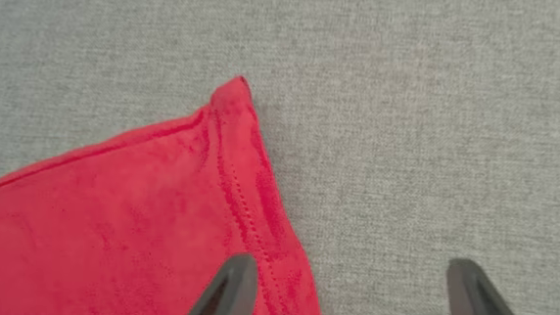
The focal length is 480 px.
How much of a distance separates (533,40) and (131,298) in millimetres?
174

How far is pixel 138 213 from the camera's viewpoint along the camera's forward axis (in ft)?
0.574

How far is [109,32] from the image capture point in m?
0.220

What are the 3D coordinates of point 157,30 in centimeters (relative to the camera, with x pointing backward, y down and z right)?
(-21.5, -5.2, -5.0)

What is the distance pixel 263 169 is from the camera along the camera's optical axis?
173mm

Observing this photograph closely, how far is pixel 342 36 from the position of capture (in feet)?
0.644

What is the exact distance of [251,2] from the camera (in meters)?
0.212

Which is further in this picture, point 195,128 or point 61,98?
point 61,98

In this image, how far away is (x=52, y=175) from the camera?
0.623 ft

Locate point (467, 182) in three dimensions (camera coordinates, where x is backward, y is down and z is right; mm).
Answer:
(-162, 8, 65)

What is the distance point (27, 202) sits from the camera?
0.187 m

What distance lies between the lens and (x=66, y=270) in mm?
173

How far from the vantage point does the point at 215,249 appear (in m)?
0.162

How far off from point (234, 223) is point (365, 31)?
92 millimetres

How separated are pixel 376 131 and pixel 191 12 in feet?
0.315

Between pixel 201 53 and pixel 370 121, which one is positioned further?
pixel 201 53

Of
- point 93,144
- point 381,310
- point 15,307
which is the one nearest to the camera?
point 381,310

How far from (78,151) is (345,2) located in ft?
0.393

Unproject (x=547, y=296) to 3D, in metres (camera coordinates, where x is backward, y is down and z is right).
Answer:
(-0.142, 0.044, 0.086)

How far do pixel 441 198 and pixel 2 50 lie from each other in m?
0.197

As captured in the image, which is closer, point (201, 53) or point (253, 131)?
point (253, 131)

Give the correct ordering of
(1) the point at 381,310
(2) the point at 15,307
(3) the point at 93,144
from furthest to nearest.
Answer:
1. (3) the point at 93,144
2. (2) the point at 15,307
3. (1) the point at 381,310
